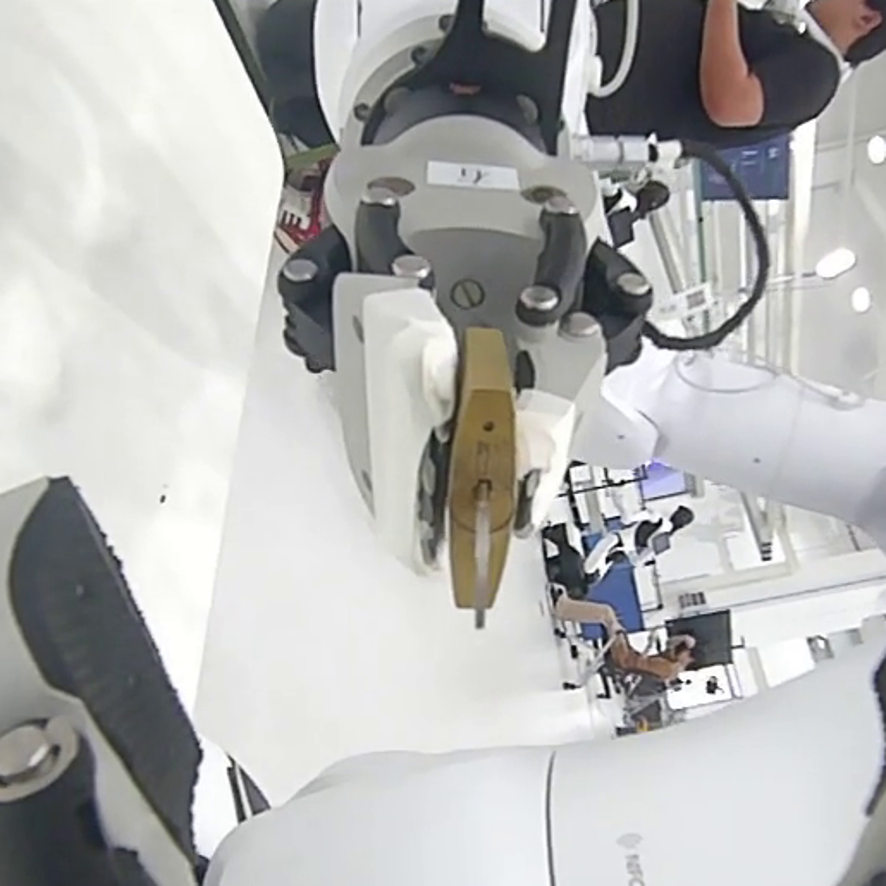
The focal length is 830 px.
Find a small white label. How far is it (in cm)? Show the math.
Pixel: (441, 172)
Endpoints: (426, 171), (519, 180)
Size in pixels = sqrt((519 - 426)^2 + (180 - 171)^2) = 93 px
Real size ≈ 2.4 cm
Distance = focal length * real size / size in pixels = 830 * 2.4 / 93 = 21.4 cm
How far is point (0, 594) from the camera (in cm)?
7.8
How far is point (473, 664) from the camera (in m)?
3.922
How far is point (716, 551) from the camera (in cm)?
592.7
